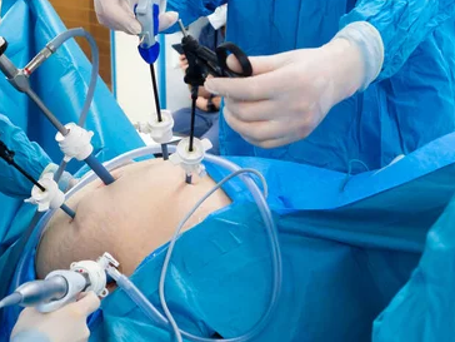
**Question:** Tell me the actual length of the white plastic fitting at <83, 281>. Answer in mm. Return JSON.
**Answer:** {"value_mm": 108}

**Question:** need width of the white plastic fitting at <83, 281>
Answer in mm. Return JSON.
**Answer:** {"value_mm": 50}

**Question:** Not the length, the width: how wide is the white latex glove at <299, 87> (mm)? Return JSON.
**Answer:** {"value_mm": 89}

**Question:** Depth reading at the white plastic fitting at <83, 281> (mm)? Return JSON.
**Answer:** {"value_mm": 1120}

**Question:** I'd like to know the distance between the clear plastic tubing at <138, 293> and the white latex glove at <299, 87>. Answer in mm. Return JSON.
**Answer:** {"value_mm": 312}

